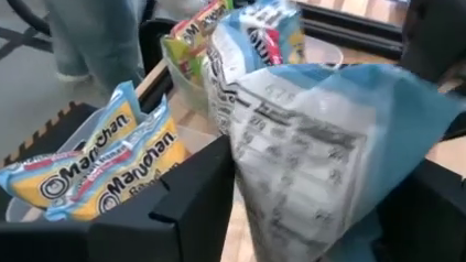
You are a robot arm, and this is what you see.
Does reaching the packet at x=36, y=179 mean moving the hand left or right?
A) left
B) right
A
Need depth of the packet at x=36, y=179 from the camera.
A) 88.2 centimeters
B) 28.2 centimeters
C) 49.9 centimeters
B
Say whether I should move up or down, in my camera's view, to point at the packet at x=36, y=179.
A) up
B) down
B
